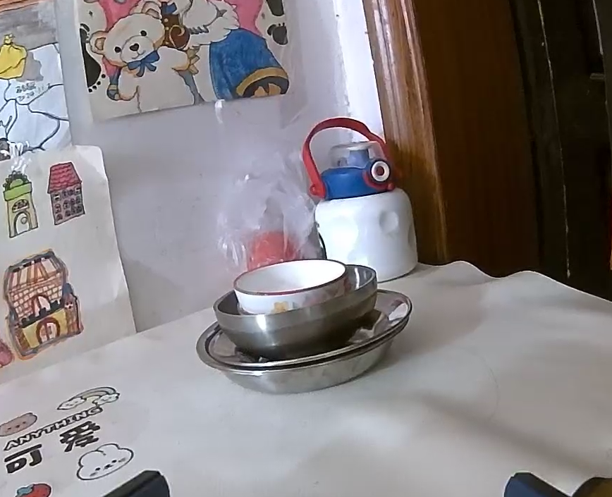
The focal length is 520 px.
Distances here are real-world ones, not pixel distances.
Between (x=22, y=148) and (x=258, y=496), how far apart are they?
0.44 m

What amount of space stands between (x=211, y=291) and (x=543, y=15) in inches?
24.31

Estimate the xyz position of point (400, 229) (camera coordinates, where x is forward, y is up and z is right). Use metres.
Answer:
(0.573, 0.022, 0.103)

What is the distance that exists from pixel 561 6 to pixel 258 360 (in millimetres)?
695

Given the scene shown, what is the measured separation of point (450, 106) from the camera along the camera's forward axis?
0.61m

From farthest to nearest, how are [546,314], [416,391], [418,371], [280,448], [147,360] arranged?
1. [147,360]
2. [546,314]
3. [418,371]
4. [416,391]
5. [280,448]

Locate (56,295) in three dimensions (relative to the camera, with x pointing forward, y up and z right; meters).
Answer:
(0.513, -0.041, -0.267)

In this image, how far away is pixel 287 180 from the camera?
62.5 centimetres

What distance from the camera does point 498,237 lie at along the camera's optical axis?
679 mm

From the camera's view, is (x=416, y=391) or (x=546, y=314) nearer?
(x=416, y=391)

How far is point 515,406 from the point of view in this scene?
28.0 centimetres

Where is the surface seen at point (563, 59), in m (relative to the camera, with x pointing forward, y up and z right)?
(0.687, 0.303, 0.377)

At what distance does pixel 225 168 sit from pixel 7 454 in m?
0.40

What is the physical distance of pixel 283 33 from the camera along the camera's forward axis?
25.45 inches

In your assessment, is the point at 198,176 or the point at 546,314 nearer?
the point at 546,314

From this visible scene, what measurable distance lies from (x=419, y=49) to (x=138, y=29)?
32.5 cm

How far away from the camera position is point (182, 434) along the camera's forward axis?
1.052 feet

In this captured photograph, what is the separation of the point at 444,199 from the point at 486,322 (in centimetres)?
24.2

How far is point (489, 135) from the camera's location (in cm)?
65.5

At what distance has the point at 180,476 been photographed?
0.27 m

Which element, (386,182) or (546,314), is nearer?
(546,314)

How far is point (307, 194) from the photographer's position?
61.7cm

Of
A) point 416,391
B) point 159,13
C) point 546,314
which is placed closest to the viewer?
point 416,391
